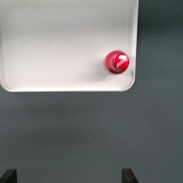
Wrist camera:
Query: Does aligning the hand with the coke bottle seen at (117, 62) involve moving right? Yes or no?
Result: Yes.
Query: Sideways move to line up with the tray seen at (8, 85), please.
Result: Left: 198 millimetres.
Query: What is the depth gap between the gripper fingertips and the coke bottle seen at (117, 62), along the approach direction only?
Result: 173 millimetres.
